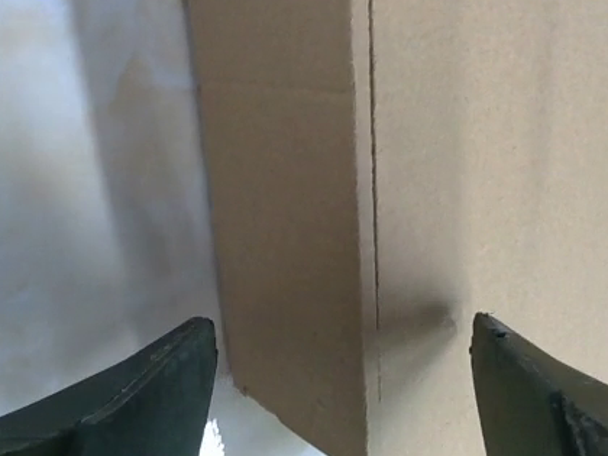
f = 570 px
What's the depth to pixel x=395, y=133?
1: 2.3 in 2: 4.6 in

2

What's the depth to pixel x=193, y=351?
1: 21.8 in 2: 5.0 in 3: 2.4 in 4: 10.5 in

2

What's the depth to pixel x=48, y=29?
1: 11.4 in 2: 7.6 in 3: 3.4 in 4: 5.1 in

4

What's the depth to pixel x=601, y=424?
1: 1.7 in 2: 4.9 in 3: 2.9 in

3

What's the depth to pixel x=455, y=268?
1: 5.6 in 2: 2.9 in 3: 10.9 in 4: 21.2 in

1

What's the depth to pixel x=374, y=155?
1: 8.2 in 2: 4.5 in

2

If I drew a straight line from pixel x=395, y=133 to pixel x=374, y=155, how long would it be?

0.3 in

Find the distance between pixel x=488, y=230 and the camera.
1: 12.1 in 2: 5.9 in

2

